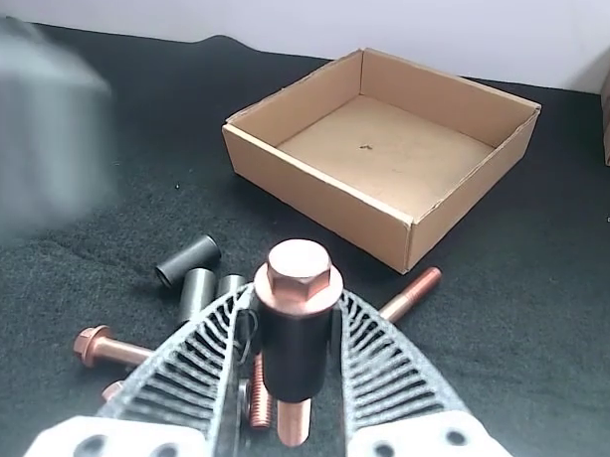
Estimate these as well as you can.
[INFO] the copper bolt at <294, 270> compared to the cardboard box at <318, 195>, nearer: copper bolt
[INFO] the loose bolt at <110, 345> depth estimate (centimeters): 22.1
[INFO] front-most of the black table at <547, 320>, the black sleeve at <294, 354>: black sleeve
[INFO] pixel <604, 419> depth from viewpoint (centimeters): 19.2
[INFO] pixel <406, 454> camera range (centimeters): 7.6
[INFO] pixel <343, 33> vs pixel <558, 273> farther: pixel <343, 33>
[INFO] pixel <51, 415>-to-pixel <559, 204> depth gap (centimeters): 8.0
